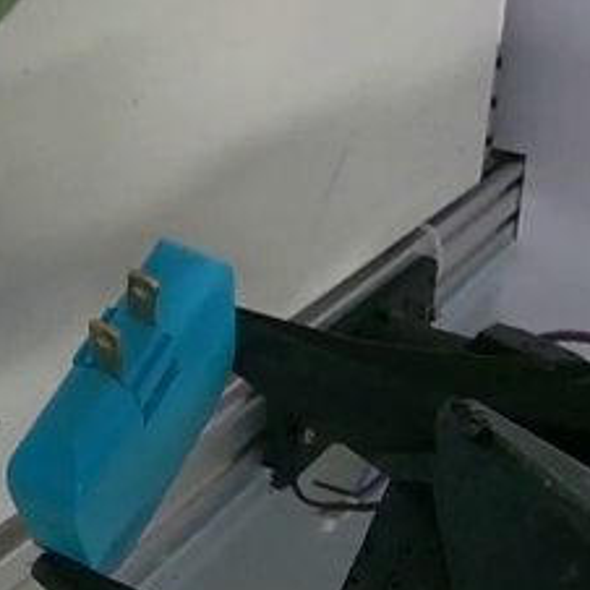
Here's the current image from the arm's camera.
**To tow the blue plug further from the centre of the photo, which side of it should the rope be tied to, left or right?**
Left

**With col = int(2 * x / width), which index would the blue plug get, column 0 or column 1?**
Column 0

